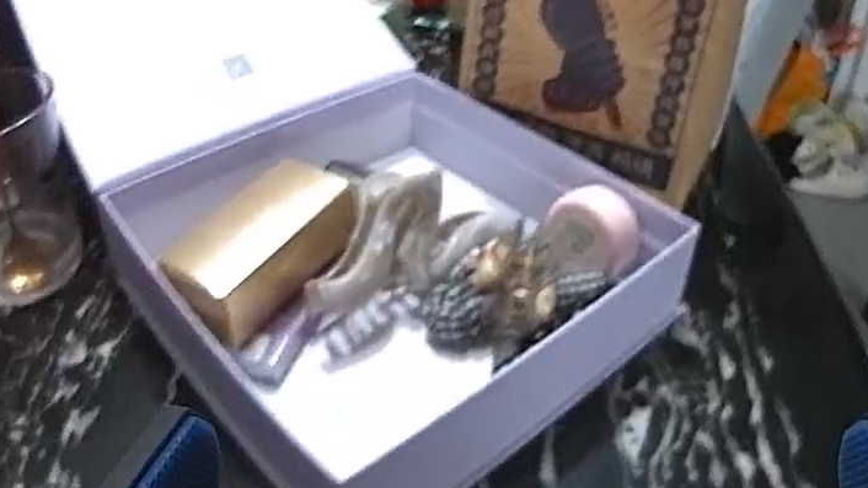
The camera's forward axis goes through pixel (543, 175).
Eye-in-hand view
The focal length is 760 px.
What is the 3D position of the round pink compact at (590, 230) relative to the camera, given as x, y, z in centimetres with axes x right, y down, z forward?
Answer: [3.1, 2.1, 39.2]
